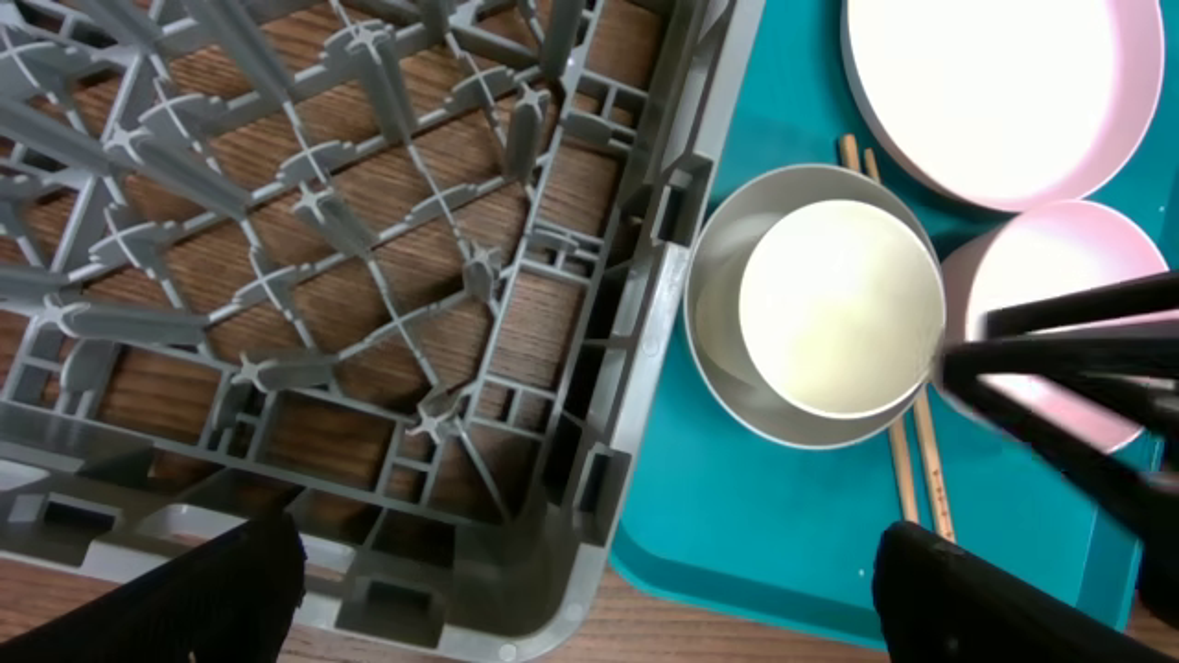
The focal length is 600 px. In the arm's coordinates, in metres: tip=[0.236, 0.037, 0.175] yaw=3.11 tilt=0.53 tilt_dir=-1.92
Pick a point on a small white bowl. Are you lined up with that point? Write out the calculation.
Small white bowl: pixel (710, 302)
Spot straight below the gripper: (517, 425)
Offset right in the image ≈ 0.068 m
Offset up in the image ≈ 0.051 m
Image right, in the arm's axes = (cos(yaw), sin(yaw)) = (cos(3.11), sin(3.11)) = (-1.000, 0.032)
Image up, in the arm's axes = (-sin(yaw), cos(yaw)) = (-0.032, -1.000)
Move = offset right * image right + offset up * image up = 0.068 * (-1.000, 0.032) + 0.051 * (-0.032, -1.000) = (-0.070, -0.049) m
Goal = tip + move = (0.236, 0.037) + (-0.070, -0.049) = (0.166, -0.012) m
Distance to move = sqrt((-0.070)^2 + (-0.049)^2) = 0.085 m
Lined up (within 0.02 m)? 0.085 >= 0.02, so no
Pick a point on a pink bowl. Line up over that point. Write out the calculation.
Pink bowl: pixel (1050, 277)
Spot straight below the gripper: (517, 425)
Offset right in the image ≈ 0.240 m
Offset up in the image ≈ 0.071 m
Image right, in the arm's axes = (cos(yaw), sin(yaw)) = (cos(3.11), sin(3.11)) = (-1.000, 0.032)
Image up, in the arm's axes = (-sin(yaw), cos(yaw)) = (-0.032, -1.000)
Move = offset right * image right + offset up * image up = 0.240 * (-1.000, 0.032) + 0.071 * (-0.032, -1.000) = (-0.242, -0.063) m
Goal = tip + move = (0.236, 0.037) + (-0.242, -0.063) = (-0.006, -0.026) m
Distance to move = sqrt((-0.242)^2 + (-0.063)^2) = 0.250 m
Lined up already (within 0.02 m)? 0.250 >= 0.02, so no
